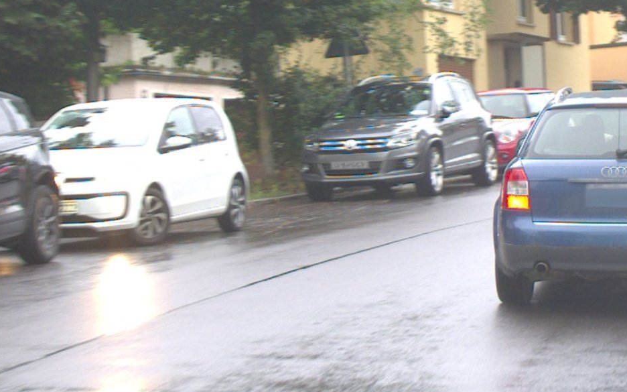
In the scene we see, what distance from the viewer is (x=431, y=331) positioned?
1402 cm

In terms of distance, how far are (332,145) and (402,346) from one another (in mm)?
17966

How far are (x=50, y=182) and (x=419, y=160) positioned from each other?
1126 cm

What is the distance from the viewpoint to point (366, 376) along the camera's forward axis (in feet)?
39.3

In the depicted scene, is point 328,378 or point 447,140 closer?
point 328,378

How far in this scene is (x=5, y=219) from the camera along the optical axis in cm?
1884

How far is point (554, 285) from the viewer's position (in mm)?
14414

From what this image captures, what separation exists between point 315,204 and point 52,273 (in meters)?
11.3

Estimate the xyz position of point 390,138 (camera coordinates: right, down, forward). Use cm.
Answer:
(102, -76, 3050)

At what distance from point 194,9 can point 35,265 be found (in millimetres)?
15416

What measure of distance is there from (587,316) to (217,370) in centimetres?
332

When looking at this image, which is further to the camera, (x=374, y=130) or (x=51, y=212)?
(x=374, y=130)

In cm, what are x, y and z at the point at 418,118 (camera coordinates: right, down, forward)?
(142, -104, 3105)

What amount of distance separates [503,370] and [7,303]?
5.20 meters

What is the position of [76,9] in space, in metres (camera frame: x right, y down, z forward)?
(-3.65, -2.85, 35.09)

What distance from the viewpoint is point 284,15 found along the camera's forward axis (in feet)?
109

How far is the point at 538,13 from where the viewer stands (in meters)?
58.4

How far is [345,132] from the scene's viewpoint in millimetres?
30812

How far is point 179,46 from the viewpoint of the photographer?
35521mm

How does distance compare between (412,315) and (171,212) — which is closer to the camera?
(412,315)

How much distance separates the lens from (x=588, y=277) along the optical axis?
14054 mm

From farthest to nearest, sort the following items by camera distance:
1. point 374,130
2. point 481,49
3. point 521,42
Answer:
point 521,42
point 481,49
point 374,130

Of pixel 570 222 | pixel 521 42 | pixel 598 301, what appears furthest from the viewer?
pixel 521 42
